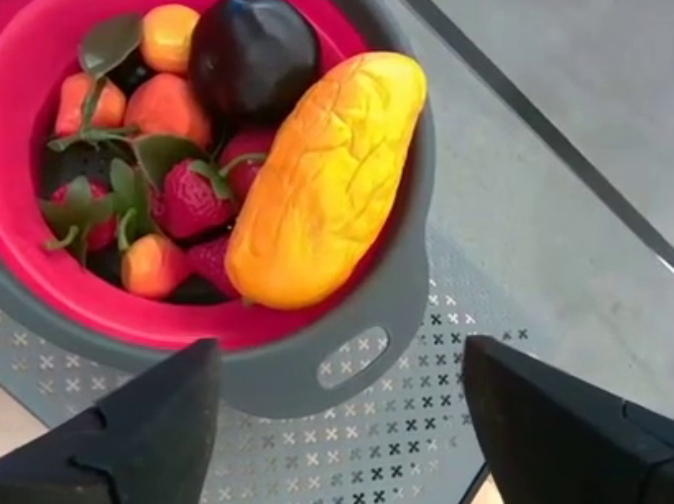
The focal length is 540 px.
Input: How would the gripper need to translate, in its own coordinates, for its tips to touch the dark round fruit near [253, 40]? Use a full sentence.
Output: To bring the fingertips to the dark round fruit near [253, 40], the gripper must move 3.1 cm to the left, 6.9 cm up and 14.1 cm forward.
